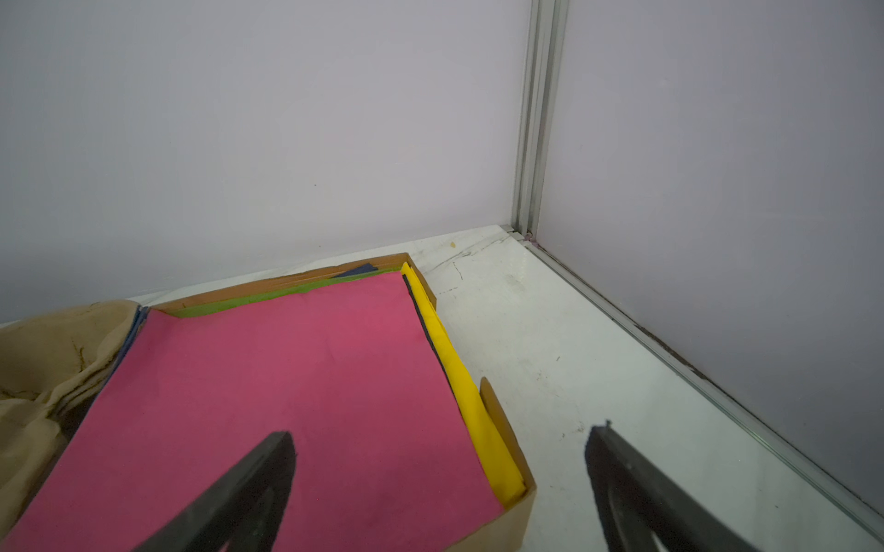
**Given the gripper's current pointing direction, how far ahead of the fingertips is the pink sheet at x=287, y=392, in cm?**
roughly 6.7 centimeters

**Which side would I find the pink sheet at x=287, y=392 on relative to my fingers, left or right?**
left

**Is the cardboard tray at x=497, y=416 on the gripper's right or left side?**
right

**How far must the jaws travel forward to reach the level of the cardboard tray at x=497, y=416, in cm?**
roughly 5.3 centimeters

